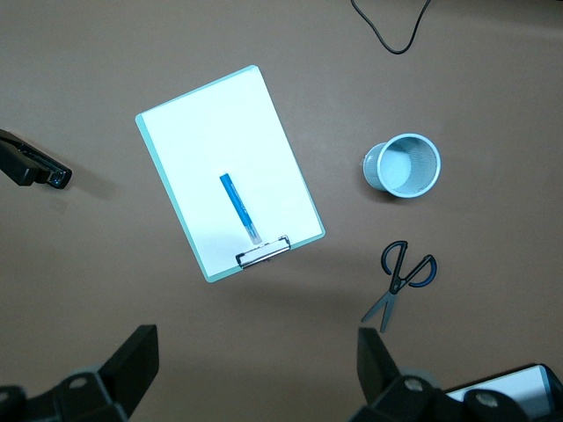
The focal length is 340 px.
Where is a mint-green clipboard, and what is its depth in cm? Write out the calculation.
Pixel: (220, 129)
Endpoints: (195, 90), (267, 258)
Apparent span = √((267 - 195)² + (258 - 90)²) = 183 px
Real span ≈ 30.4 cm
Depth = focal length · real span / apparent span = 340 · 30.4 / 183 = 56.5 cm
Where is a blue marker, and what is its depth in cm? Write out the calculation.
Pixel: (225, 179)
Endpoints: (223, 175), (258, 243)
Apparent span = √((258 - 223)² + (243 - 175)²) = 76 px
Real span ≈ 12.8 cm
Depth = focal length · real span / apparent span = 340 · 12.8 / 76 = 57.3 cm
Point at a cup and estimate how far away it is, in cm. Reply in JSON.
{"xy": [401, 166], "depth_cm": 55.3}
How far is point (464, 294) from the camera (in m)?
0.58
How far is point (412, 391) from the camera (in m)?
0.10
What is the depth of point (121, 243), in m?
0.58
